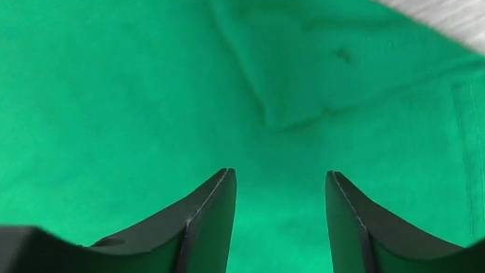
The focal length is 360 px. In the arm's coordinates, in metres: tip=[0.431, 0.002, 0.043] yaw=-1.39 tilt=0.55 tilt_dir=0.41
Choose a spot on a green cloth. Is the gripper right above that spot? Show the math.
Green cloth: pixel (163, 53)
Going straight down, the gripper lands at: (285, 159)
Offset right in the image ≈ -0.053 m
Offset up in the image ≈ 0.047 m
Image right, in the arm's axes = (cos(yaw), sin(yaw)) = (cos(-1.39), sin(-1.39)) = (0.180, -0.984)
Image up, in the arm's axes = (-sin(yaw), cos(yaw)) = (0.984, 0.180)
Move = offset right × image right + offset up × image up = -0.053 × (0.180, -0.984) + 0.047 × (0.984, 0.180) = (0.037, 0.061) m
Target = tip + move = (0.431, 0.002) + (0.037, 0.061) = (0.468, 0.063) m
Length of the move = √(0.037² + 0.061²) = 0.071 m
Lined up (within 0.02 m)? 0.071 ≥ 0.02, so no
